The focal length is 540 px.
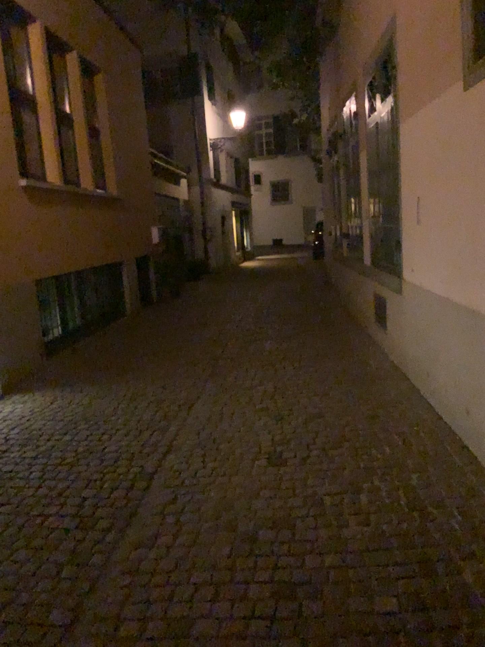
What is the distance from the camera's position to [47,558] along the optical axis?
2625 mm

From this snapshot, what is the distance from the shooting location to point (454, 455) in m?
3.26

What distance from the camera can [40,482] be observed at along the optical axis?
11.1 ft

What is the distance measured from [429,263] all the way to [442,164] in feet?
2.26

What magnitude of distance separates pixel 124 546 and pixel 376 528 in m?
1.23

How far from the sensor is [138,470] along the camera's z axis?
3.49 m

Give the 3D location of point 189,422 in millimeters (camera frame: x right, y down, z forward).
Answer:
(-408, 830, 4281)

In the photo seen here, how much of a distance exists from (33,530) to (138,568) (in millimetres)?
734

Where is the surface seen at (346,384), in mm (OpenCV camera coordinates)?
(925, 599, 4816)

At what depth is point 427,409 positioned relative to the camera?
4039 mm

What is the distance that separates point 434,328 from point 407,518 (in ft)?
5.16

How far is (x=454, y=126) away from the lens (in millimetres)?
3150

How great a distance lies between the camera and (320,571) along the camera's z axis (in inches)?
91.7

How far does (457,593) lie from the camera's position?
2119 mm

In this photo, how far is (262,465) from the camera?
135 inches

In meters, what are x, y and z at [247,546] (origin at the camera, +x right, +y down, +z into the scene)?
(0.03, 1.08, 2.57)

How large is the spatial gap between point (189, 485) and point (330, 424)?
1206mm

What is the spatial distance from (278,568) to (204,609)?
371mm
